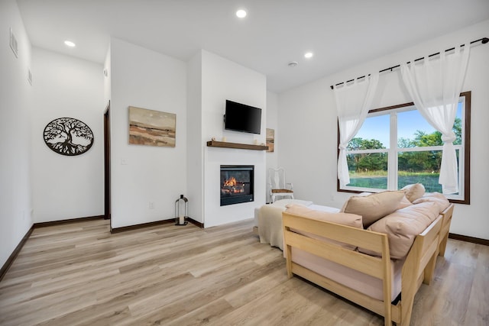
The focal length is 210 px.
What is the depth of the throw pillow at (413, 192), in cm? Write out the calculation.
Endpoints: (405, 196), (424, 186)
True size ≈ 23.3 cm
Size in the image = sqrt((424 - 405)^2 + (196 - 186)^2) = 21 px
Distance from the camera = focal length * true size / size in the image = 210 * 23.3 / 21 = 233.0 cm
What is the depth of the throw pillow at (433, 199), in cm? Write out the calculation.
Endpoints: (412, 202), (450, 204)
True size ≈ 39.5 cm
Size in the image = sqrt((450 - 412)^2 + (204 - 202)^2) = 38 px
Distance from the camera = focal length * true size / size in the image = 210 * 39.5 / 38 = 218.3 cm
